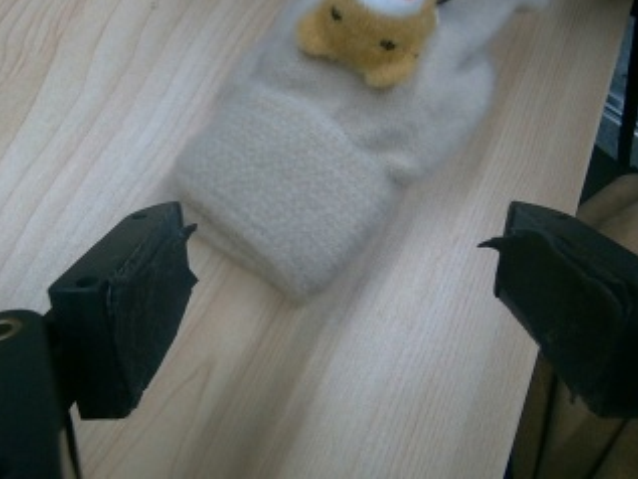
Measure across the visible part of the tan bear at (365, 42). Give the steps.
Real size: about 4.5 cm
Edge pixels: (298, 42), (425, 42)
Size in pixels = 425 - 298 = 127 px
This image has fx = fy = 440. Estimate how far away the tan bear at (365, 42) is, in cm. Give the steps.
Depth = focal length * real size / size in pixels = 440 * 4.5 / 127 = 15.6 cm
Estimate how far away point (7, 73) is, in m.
0.188
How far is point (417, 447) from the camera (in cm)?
17.3
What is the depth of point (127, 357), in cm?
7.4
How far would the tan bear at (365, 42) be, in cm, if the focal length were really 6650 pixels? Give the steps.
Depth = focal length * real size / size in pixels = 6650 * 4.5 / 127 = 235.6 cm
